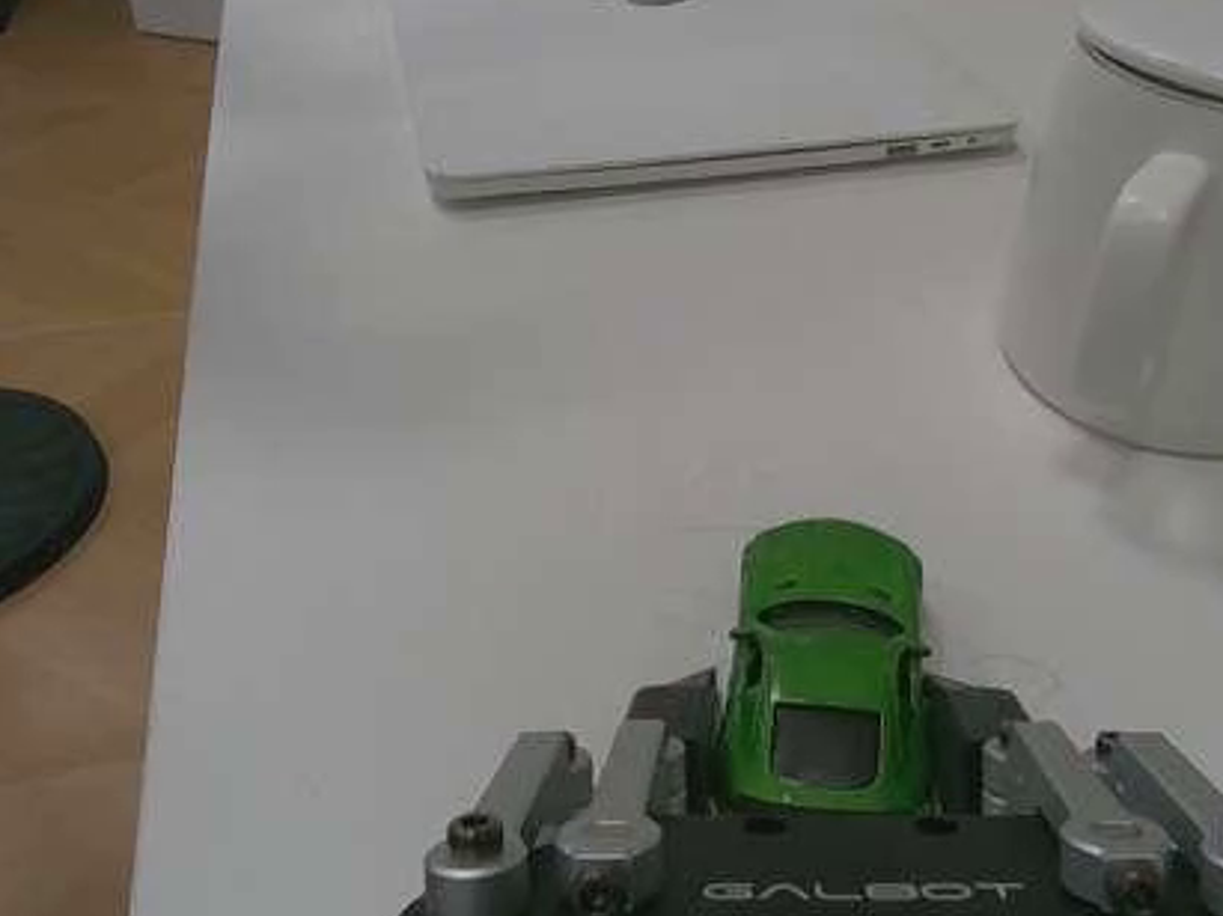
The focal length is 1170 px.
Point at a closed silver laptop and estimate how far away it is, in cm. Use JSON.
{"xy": [691, 69], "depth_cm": 43.5}
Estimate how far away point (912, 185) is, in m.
0.396
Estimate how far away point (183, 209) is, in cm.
185.4
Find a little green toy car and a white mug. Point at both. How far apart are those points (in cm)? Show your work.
Little green toy car: pixel (831, 646), depth: about 20.5 cm
White mug: pixel (1209, 221), depth: about 24.9 cm
Difference in the image plane: about 11.8 cm
Depth difference = 24.9 - 20.5 = 4.4 cm
Straight-line distance = sqrt(difference in the image plane^2 + depth difference^2) = sqrt(11.8^2 + 4.4^2) = 12.6 cm
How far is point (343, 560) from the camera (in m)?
0.249
